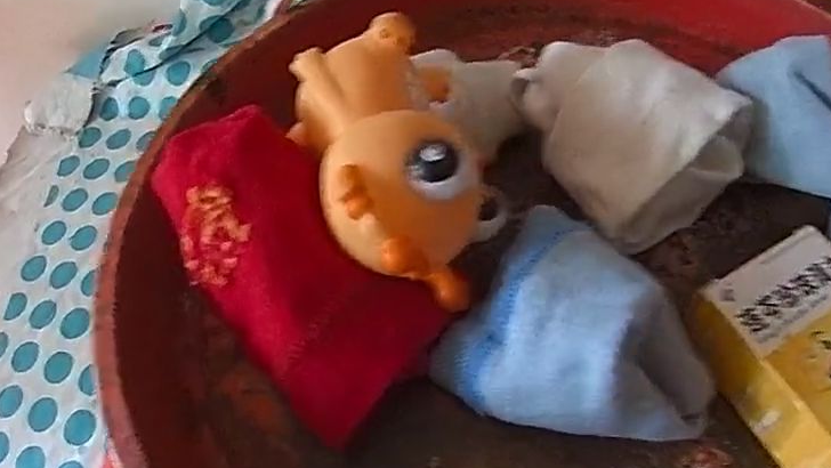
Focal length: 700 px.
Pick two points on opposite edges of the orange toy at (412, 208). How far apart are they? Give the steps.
True span ≈ 8.5 cm
Edge pixels: (344, 41), (453, 310)
Apparent span = √((453 − 344)² + (310 − 41)²) = 290 px
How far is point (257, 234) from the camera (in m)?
0.188
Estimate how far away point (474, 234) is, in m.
0.199
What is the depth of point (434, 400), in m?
0.213
